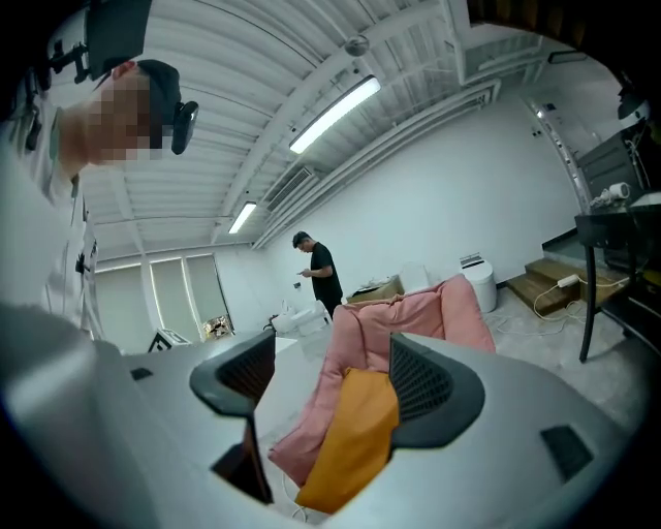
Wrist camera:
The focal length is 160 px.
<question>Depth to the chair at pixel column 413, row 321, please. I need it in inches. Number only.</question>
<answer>22.5</answer>
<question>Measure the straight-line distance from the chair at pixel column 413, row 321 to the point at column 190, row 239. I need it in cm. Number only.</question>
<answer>457.7</answer>
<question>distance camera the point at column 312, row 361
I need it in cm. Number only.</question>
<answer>192.0</answer>
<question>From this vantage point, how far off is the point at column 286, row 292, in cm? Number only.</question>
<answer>438.0</answer>
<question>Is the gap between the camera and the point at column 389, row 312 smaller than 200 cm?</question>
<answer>yes</answer>
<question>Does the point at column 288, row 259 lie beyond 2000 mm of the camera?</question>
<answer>yes</answer>
